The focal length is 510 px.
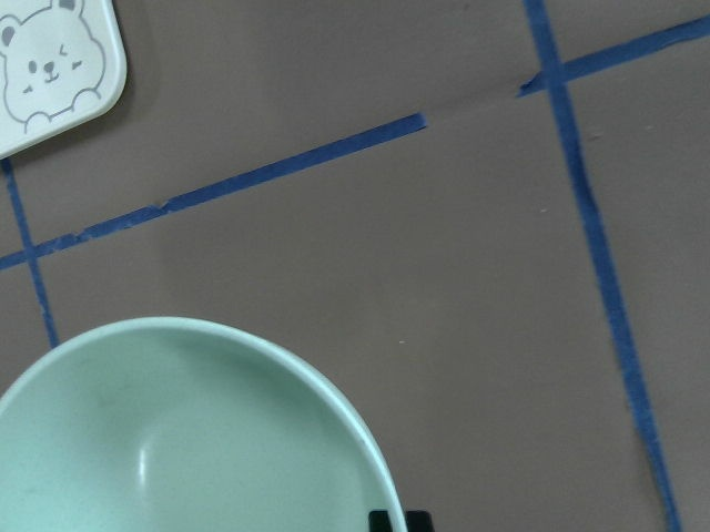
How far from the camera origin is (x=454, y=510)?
313 millimetres

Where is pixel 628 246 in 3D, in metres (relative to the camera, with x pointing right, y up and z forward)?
(0.143, 0.009, 0.269)

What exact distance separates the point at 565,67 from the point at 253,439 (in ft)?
0.785

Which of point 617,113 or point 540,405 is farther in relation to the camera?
point 540,405

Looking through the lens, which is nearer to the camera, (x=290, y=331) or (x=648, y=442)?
(x=648, y=442)

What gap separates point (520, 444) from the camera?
0.975ft

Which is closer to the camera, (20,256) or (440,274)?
(440,274)

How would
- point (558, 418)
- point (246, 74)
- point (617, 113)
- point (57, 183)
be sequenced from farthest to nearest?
1. point (57, 183)
2. point (246, 74)
3. point (558, 418)
4. point (617, 113)

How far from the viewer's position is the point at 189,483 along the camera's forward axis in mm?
188

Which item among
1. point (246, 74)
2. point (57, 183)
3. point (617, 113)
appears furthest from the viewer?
point (57, 183)

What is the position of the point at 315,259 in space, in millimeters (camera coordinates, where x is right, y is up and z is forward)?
(-26, 3, 327)

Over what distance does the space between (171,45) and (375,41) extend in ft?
0.474

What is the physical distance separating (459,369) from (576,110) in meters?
0.158

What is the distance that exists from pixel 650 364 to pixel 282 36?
0.286 meters

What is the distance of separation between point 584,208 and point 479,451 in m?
0.152

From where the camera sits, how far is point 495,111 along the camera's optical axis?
28.4 centimetres

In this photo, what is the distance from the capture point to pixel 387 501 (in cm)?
16.0

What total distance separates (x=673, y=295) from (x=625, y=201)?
0.055m

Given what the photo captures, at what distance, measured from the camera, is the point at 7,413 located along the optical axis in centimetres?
17.0

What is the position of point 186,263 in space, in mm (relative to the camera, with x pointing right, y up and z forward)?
(-119, 1, 359)

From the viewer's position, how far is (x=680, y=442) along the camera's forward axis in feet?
0.886

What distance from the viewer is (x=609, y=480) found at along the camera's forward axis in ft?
0.929

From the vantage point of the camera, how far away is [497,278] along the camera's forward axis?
29.2 centimetres
